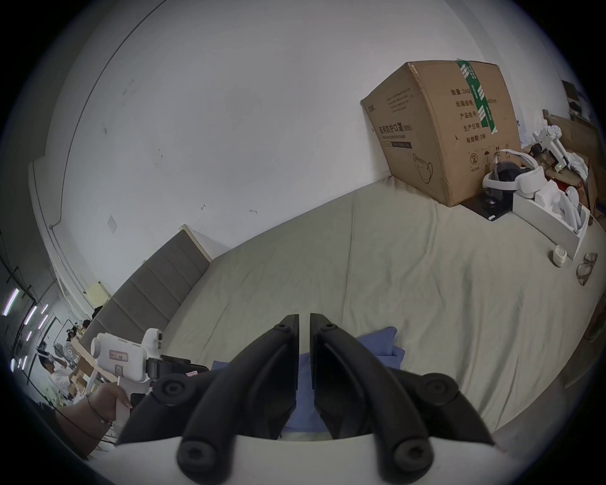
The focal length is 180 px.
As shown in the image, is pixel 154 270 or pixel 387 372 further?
pixel 154 270

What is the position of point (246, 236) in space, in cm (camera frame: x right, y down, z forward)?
(-41.4, -4.5, 128.7)

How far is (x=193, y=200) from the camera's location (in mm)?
1160

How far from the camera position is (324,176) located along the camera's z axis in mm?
1052

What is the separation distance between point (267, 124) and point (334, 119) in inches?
15.68

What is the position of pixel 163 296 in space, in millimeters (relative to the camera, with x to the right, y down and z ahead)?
(-858, 333, 859)

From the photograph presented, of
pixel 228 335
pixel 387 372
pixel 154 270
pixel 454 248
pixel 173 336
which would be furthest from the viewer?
pixel 154 270

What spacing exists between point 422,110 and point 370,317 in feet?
2.013

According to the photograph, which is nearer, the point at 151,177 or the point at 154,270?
the point at 154,270

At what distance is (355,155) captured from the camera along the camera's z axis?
0.975 metres

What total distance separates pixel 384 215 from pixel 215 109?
1163 millimetres

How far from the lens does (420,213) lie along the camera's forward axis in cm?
53.9

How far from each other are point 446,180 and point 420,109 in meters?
0.246

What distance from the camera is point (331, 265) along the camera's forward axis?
1.833 ft

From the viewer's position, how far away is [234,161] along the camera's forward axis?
1.024m

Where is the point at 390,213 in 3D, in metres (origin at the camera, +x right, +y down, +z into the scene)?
(0.342, -0.115, 0.641)

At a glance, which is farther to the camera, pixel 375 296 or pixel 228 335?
pixel 228 335

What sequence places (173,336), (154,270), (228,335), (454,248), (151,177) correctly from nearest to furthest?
(454,248)
(228,335)
(173,336)
(154,270)
(151,177)

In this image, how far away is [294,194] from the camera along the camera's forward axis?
1120mm

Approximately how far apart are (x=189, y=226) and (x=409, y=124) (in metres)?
1.569

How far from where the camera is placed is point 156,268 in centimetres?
88.4

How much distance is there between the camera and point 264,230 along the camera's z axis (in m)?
1.255

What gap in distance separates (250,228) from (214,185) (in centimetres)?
40.6
